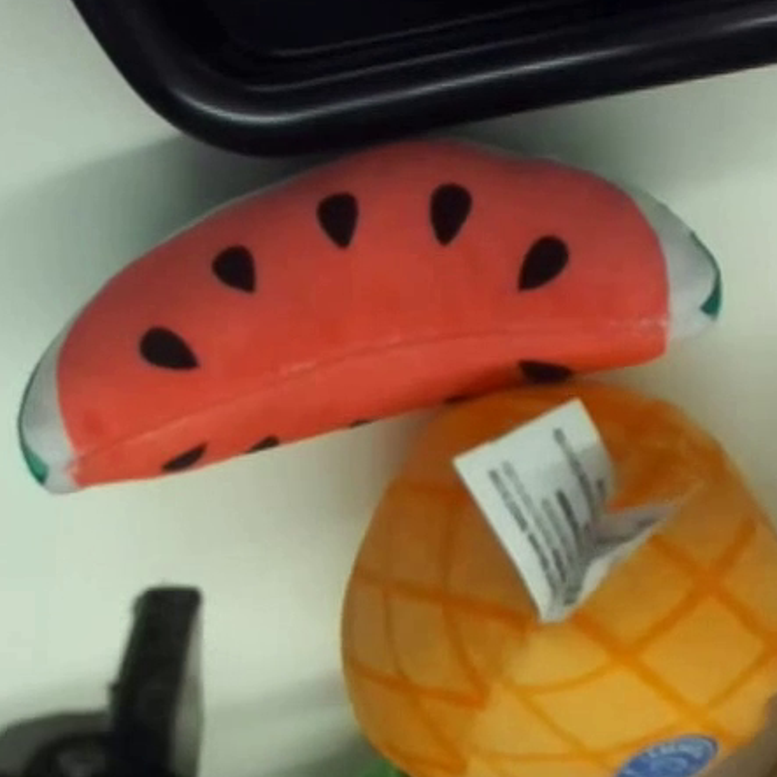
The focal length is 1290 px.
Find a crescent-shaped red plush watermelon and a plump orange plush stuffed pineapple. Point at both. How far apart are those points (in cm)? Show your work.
Crescent-shaped red plush watermelon: at (448, 269), depth ≈ 24.0 cm
Plump orange plush stuffed pineapple: at (541, 716), depth ≈ 22.3 cm
Gap in the image plane ≈ 8.2 cm
Depth gap = 24.0 - 22.3 = 1.7 cm
Total distance = sqrt(gap in the image plane^2 + depth gap^2) = sqrt(8.2^2 + 1.7^2) = 8.4 cm
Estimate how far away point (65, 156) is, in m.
0.286
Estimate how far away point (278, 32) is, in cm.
27.0
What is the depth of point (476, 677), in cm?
22.5
